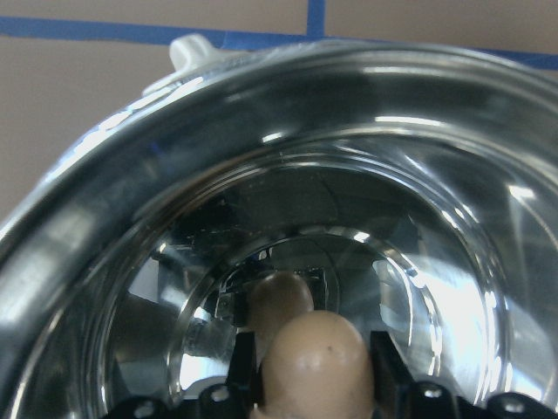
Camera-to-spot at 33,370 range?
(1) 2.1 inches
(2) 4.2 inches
2
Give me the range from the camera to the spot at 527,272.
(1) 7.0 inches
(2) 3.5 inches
1
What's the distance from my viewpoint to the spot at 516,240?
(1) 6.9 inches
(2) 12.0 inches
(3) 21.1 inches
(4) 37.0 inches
1
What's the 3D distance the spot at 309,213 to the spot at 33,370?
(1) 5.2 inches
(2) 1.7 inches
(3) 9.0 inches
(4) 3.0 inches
1
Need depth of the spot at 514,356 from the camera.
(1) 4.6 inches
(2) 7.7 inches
2
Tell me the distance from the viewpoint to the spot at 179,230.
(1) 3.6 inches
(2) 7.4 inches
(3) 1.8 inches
2
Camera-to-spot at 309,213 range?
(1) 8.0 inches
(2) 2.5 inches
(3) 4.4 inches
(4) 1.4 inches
1
